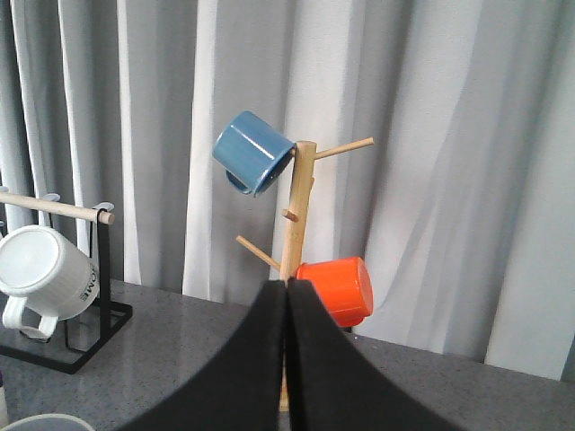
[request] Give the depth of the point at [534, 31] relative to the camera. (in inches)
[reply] I'd estimate 20 inches.
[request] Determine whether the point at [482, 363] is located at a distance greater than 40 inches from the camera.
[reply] no
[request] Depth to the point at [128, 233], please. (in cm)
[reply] About 69 centimetres.
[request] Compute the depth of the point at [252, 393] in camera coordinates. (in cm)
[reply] It's roughly 6 centimetres from the lens.
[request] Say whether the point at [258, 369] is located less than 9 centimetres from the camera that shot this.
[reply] yes
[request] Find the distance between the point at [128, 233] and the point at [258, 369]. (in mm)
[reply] 665 millimetres or so.
